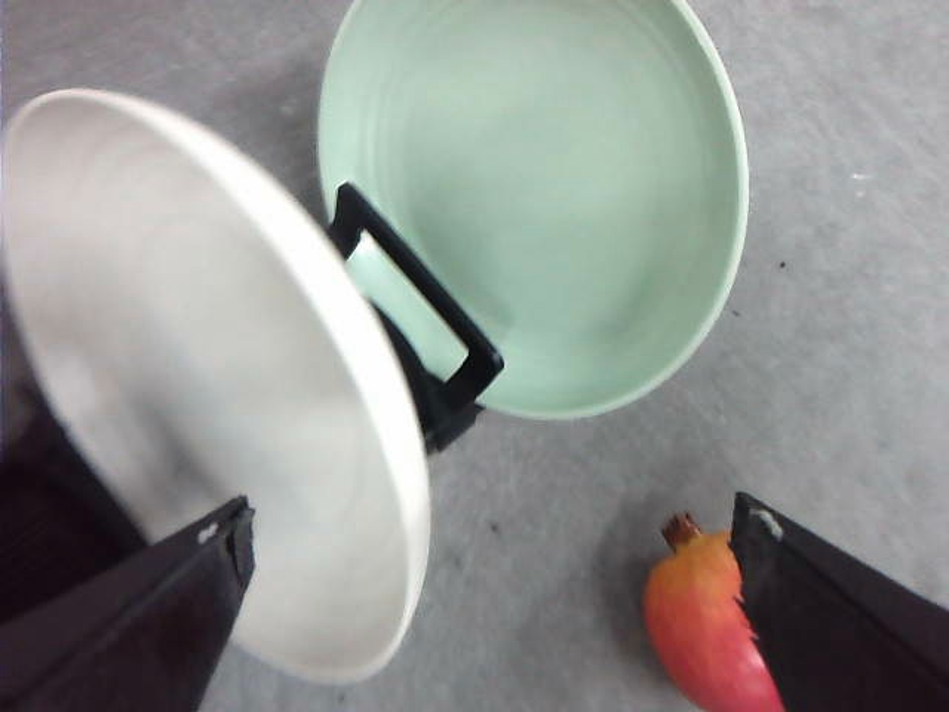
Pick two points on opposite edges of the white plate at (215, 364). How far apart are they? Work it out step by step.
Physical size ≈ 18.4 cm
Edge pixels: (50, 95), (392, 653)
Size in the image = √((392 - 50)² + (653 - 95)²) = 654 px
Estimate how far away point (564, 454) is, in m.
0.362
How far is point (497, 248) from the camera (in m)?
0.317
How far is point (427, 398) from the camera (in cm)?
32.9
